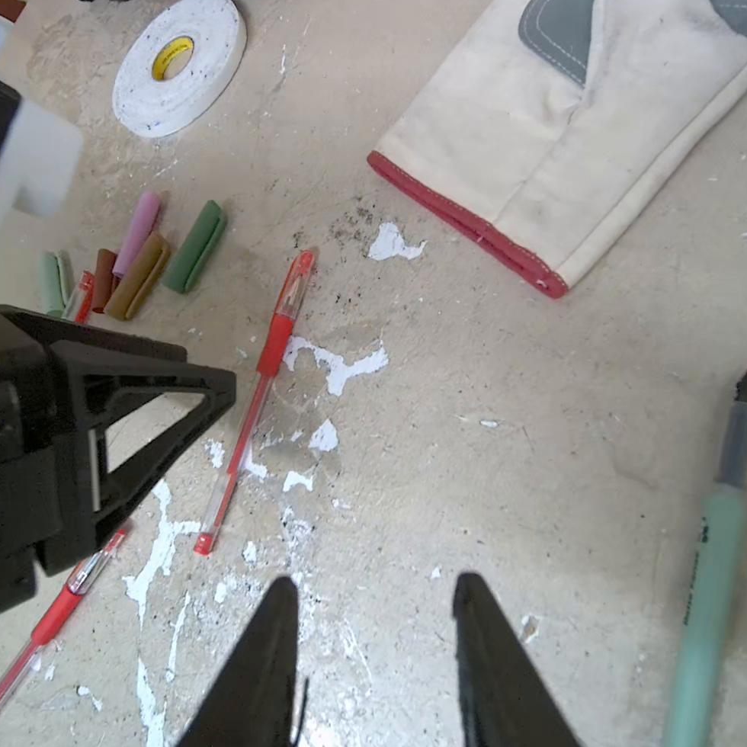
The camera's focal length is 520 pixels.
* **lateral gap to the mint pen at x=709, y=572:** 10.9 cm to the right.
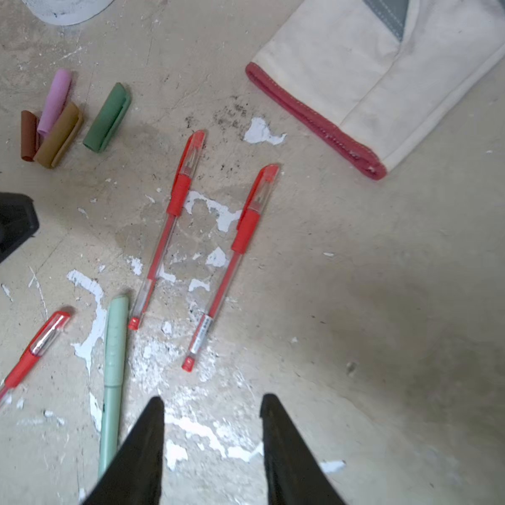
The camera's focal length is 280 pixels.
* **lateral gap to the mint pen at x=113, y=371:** 6.5 cm to the left.
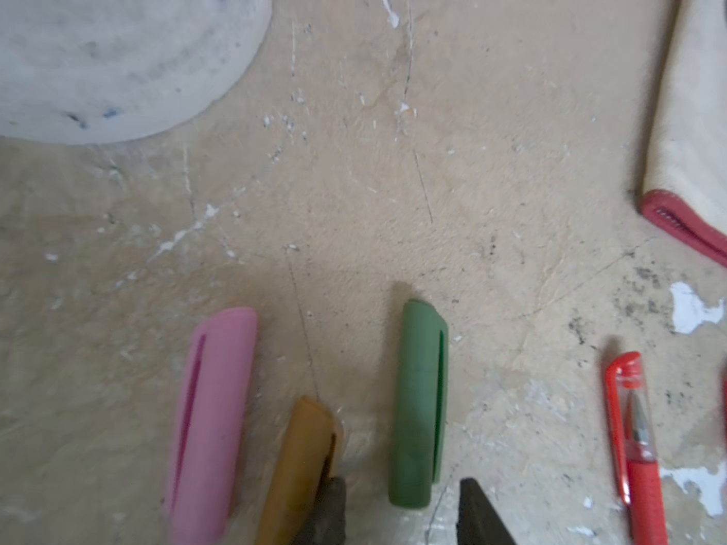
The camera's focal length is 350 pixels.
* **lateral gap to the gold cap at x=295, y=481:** 2.8 cm to the left.
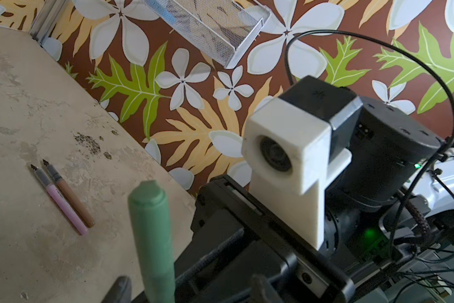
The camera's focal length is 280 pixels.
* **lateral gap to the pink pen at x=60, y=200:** 17.6 cm to the left.
